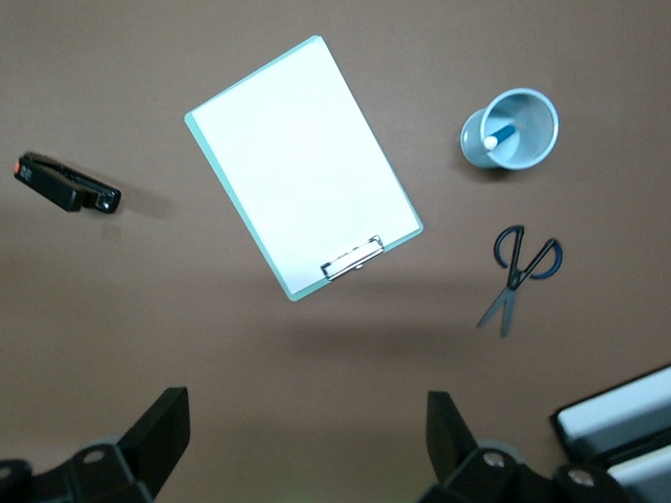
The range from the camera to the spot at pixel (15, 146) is 58.9 cm.
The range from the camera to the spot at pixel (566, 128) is 55.4 cm.
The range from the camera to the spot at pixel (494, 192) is 56.9 cm.
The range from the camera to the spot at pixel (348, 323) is 60.3 cm.
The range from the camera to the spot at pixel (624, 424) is 58.3 cm.
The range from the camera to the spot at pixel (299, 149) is 57.1 cm.
